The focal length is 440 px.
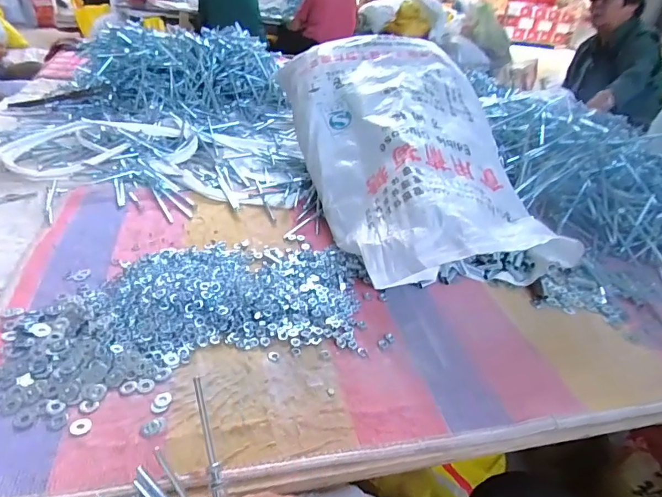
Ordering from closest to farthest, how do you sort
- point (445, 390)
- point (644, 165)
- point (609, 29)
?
point (445, 390)
point (644, 165)
point (609, 29)

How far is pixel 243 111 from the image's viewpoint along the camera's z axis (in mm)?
1291

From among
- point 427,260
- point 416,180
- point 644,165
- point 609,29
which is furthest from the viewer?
point 609,29

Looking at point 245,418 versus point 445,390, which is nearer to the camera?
point 245,418

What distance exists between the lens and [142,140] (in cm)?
103.5

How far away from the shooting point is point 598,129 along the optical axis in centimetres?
93.0

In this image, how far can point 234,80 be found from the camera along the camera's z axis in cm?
130.6

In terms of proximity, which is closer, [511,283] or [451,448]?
[451,448]

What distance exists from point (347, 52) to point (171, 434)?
866 millimetres

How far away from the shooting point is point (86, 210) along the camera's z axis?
80.3cm

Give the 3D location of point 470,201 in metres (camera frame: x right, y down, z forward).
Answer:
(0.223, -0.075, 0.698)

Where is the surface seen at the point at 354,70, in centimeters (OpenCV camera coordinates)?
(5.2, -38.9, 95.5)

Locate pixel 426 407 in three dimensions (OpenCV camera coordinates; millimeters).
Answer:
(116, 193, 531)

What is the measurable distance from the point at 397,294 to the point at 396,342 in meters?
0.106

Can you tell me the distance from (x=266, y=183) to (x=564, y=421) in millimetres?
705

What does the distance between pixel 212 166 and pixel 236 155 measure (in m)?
0.080

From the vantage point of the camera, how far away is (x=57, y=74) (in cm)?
154.1

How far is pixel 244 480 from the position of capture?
43.2 centimetres

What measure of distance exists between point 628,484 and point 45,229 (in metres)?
1.115

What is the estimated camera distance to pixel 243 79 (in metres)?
1.308

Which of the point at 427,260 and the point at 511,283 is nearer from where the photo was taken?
the point at 427,260

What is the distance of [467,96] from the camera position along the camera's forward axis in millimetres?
963

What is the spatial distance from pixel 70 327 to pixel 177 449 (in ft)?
0.753
